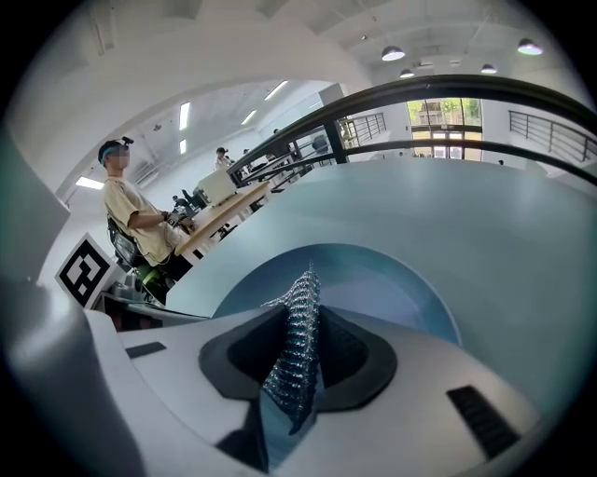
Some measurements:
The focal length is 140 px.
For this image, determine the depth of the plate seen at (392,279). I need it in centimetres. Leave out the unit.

12.3

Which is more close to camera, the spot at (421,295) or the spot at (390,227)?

spot at (421,295)

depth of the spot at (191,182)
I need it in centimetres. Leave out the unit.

447.5

